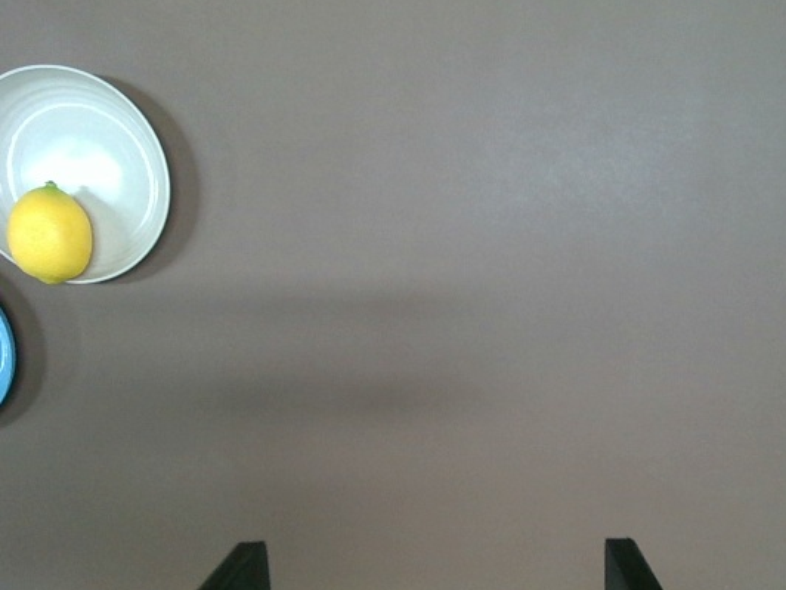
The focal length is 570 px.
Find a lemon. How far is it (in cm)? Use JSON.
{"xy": [48, 229], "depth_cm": 50.0}
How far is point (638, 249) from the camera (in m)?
0.565
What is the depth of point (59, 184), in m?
0.549
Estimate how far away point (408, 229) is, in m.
0.561
